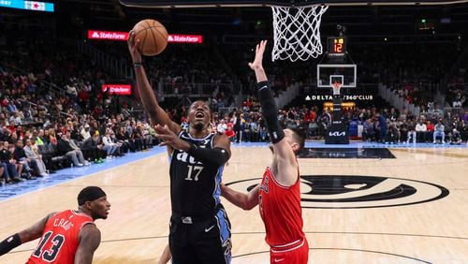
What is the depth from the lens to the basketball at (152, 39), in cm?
405.9
